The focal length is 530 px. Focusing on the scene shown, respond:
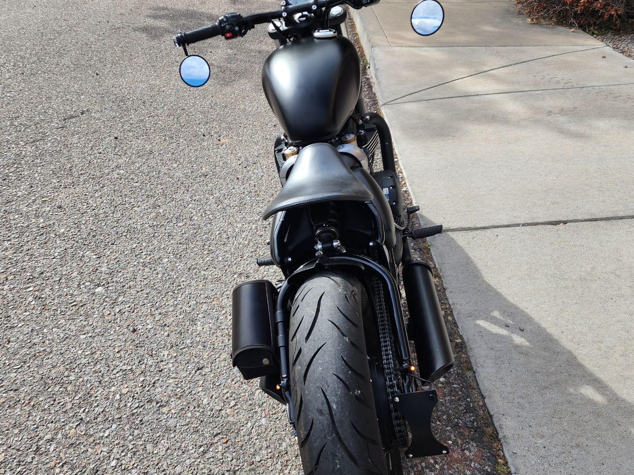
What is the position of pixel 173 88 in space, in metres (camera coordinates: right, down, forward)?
(-1.49, -1.54, 5.50)

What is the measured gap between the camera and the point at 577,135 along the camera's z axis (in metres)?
4.15

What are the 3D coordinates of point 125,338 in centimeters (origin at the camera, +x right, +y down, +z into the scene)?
(-99, 53, 268)

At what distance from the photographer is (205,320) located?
110 inches

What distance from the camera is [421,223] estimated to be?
3.38 metres

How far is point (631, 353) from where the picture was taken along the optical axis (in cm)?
245

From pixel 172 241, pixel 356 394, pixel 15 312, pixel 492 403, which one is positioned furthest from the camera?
pixel 172 241

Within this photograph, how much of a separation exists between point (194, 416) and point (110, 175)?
243 centimetres

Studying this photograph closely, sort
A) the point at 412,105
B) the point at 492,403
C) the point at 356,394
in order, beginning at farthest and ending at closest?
the point at 412,105
the point at 492,403
the point at 356,394

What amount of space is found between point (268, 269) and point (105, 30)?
5292mm

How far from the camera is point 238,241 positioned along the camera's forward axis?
338cm

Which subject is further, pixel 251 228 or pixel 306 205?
pixel 251 228

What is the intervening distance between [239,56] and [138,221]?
10.9 feet

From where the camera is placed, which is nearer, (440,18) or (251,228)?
(440,18)

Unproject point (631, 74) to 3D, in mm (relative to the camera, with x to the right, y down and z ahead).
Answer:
(2821, -1462, 5019)

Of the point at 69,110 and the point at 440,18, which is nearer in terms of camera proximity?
the point at 440,18

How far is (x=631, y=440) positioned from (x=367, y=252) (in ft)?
4.13

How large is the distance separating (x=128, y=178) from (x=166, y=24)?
388 cm

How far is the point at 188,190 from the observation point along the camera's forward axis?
3912mm

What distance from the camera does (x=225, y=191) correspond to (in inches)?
153

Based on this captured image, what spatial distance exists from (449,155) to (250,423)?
8.45ft

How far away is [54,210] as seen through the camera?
3.66 meters

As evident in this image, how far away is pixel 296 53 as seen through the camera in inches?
87.2
